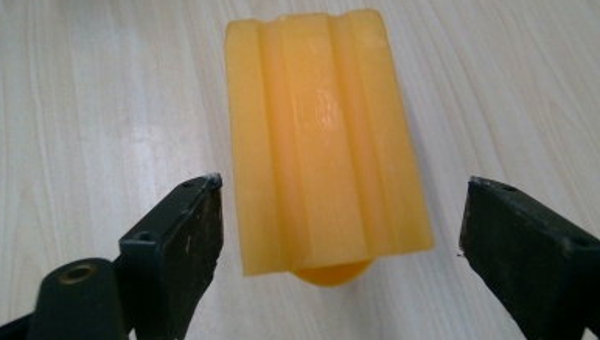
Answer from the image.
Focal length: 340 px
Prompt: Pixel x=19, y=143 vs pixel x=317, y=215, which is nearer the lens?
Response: pixel x=317, y=215

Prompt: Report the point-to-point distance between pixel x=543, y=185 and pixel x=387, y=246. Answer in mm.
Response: about 157 millimeters

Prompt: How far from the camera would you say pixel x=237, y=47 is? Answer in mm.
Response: about 145 millimeters

